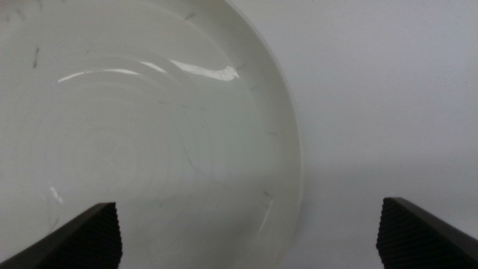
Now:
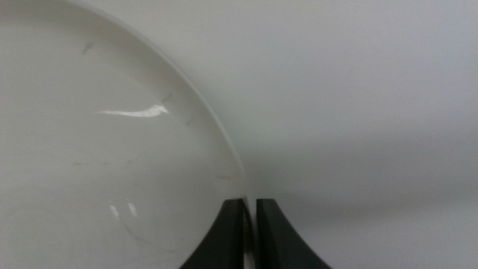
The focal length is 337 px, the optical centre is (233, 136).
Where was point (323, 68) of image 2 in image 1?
[319, 38]
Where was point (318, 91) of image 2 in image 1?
[314, 56]
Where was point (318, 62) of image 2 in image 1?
[315, 33]
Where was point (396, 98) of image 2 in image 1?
[374, 66]
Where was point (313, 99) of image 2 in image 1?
[309, 62]
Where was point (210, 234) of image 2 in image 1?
on the gripper
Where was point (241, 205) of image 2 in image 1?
on the gripper
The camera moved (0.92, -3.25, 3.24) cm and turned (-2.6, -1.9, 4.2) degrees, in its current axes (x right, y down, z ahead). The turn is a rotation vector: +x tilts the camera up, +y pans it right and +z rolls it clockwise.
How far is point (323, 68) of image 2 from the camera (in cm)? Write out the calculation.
Match in image 1: (319, 38)
Lens distortion: small
With the camera's turn undone = (319, 38) rotated by (2.6, 1.9, -4.2) degrees = (324, 14)
Parallax in y = 14 - 68 = -54 px
Pixels from centre = 14 - 136 = -122 px
Depth = (focal length * move down - pixels from centre * move ahead) / parallax = (337 * (-3.25) - (-122) * 3.24) / (-54) = (-1095.25 - (-395.28)) / (-54) = -699.97 / (-54) = 13.0 cm
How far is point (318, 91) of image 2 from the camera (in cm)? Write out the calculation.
Match in image 1: (314, 56)
Lens distortion: small
With the camera's turn undone = (314, 56) rotated by (2.6, 1.9, -4.2) degrees = (320, 33)
Parallax in y = 33 - 91 = -58 px
Pixels from centre = 33 - 136 = -103 px
Depth = (focal length * move down - pixels from centre * move ahead) / parallax = (337 * (-3.25) - (-103) * 3.24) / (-58) = (-1095.25 - (-333.72)) / (-58) = -761.53 / (-58) = 13.1 cm
